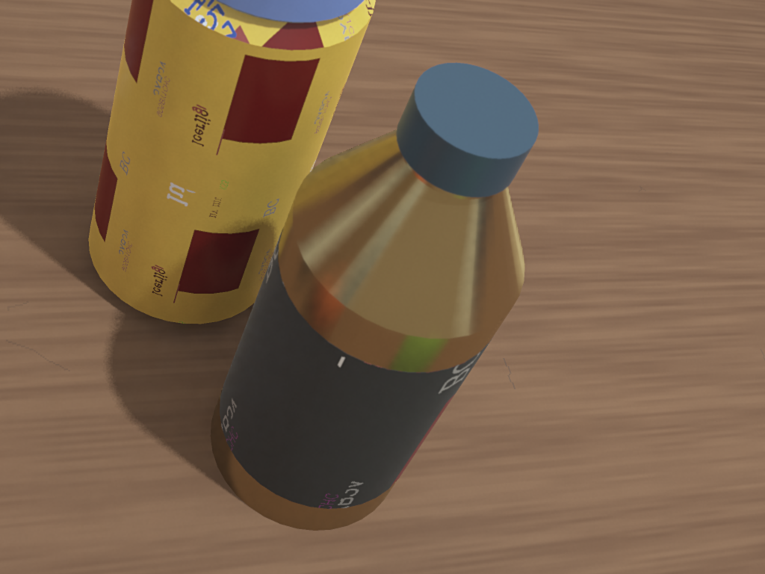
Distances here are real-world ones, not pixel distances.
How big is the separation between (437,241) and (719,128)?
0.322 m

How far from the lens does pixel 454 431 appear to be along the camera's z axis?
39.4 centimetres

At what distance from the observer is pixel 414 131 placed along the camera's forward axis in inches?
10.14

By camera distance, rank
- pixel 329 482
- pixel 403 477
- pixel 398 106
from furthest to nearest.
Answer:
pixel 398 106 > pixel 403 477 > pixel 329 482

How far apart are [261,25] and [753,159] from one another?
0.325 metres

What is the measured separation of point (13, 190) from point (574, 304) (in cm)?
21.1

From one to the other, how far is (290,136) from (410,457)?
10.1 centimetres

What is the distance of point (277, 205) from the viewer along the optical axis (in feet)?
1.136

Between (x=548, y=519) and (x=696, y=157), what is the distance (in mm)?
218

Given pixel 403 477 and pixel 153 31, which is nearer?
pixel 153 31

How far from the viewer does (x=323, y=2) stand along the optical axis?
286mm

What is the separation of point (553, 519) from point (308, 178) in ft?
0.519

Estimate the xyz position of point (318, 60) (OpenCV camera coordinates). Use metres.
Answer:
(-0.017, -0.059, 0.299)

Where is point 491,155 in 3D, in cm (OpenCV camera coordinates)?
(2.4, -2.9, 25.3)

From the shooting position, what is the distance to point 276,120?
12.26 inches

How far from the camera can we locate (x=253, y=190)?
1.093ft

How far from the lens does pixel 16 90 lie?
0.426 meters

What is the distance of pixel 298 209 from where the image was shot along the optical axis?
0.287 metres

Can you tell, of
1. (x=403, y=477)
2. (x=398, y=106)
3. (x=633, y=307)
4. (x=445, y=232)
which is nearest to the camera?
(x=445, y=232)

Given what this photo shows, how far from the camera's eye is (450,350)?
0.934 feet

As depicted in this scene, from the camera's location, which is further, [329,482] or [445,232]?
[329,482]

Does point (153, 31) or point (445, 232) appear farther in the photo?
point (153, 31)

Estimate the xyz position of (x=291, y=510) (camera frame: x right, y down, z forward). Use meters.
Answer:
(-0.027, 0.067, 0.346)
